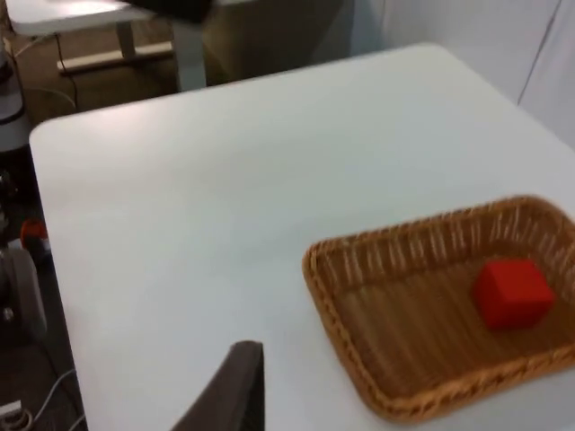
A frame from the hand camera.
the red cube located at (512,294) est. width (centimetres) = 6.8
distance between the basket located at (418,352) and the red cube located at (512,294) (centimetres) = 10.3
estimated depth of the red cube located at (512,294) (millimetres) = 511
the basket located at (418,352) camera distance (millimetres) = 527
